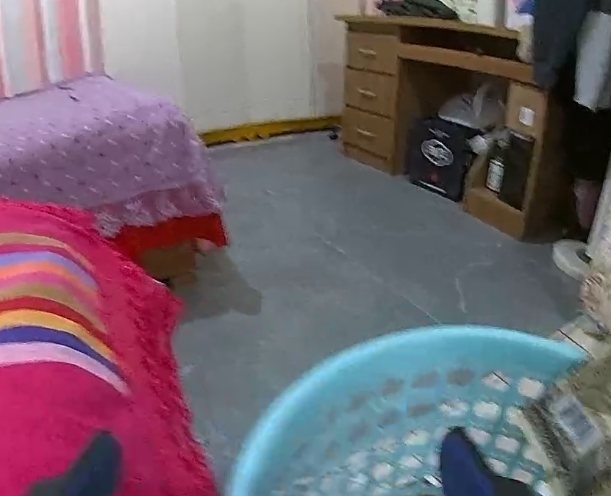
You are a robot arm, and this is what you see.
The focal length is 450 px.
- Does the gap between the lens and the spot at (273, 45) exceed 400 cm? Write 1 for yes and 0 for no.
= 0
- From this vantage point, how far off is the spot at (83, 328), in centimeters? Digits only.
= 28.7
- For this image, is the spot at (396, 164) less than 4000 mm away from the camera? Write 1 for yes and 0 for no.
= 1
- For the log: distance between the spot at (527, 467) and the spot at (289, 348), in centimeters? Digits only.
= 77.1
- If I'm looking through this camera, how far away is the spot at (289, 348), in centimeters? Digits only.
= 100.0
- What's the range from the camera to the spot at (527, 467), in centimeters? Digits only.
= 25.8
